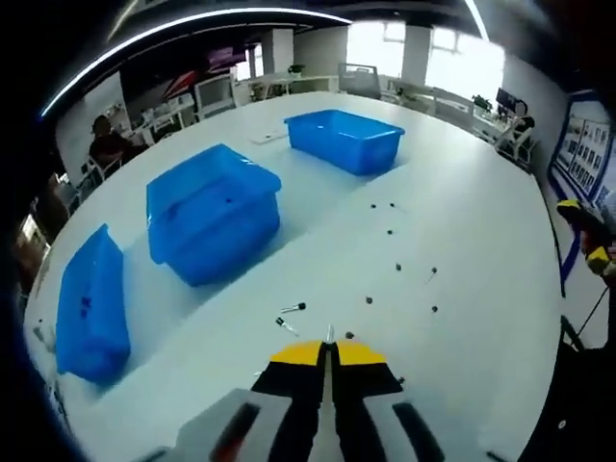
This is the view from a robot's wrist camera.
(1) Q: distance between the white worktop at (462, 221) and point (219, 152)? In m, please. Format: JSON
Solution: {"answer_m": 0.324}
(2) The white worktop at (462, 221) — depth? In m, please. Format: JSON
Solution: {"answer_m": 0.205}
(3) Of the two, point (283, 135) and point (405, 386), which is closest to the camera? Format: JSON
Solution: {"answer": "point (405, 386)"}
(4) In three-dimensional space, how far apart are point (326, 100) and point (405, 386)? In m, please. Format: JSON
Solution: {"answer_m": 0.884}
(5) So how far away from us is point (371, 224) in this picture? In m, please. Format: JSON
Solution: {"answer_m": 0.198}
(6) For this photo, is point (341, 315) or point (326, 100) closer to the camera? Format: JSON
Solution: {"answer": "point (341, 315)"}
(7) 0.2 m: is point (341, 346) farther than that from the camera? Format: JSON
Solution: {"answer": false}
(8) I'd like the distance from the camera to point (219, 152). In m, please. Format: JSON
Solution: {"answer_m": 0.223}
